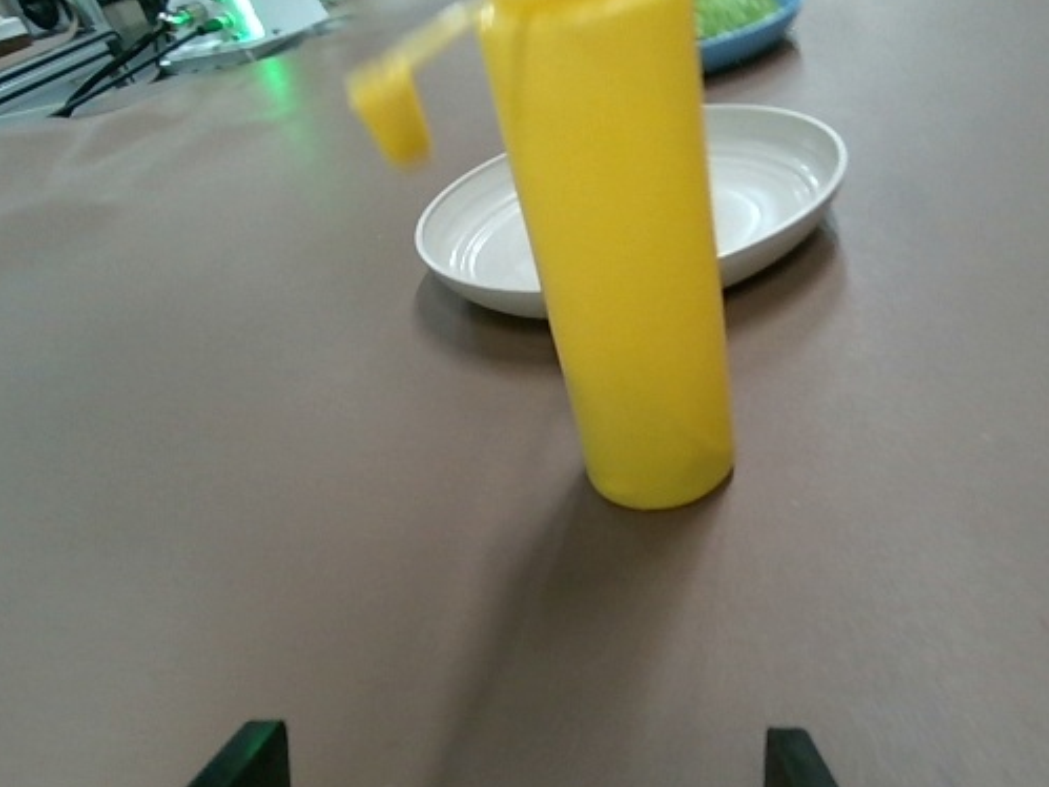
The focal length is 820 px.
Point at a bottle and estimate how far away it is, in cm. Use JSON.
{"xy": [589, 45], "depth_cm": 15.9}
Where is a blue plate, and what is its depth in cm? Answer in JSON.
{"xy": [730, 49], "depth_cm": 55.0}
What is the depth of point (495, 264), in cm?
37.4
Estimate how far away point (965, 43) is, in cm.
52.0
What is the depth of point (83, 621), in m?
0.253
